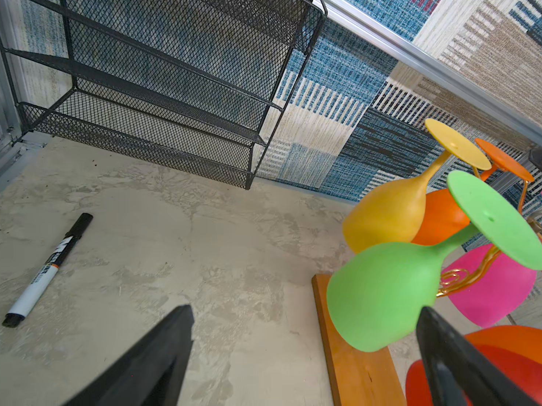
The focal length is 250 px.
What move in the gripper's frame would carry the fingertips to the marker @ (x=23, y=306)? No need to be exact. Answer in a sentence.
Go 12 inches to the left, 6 inches down and 5 inches forward.
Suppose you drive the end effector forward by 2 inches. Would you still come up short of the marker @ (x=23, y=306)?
yes
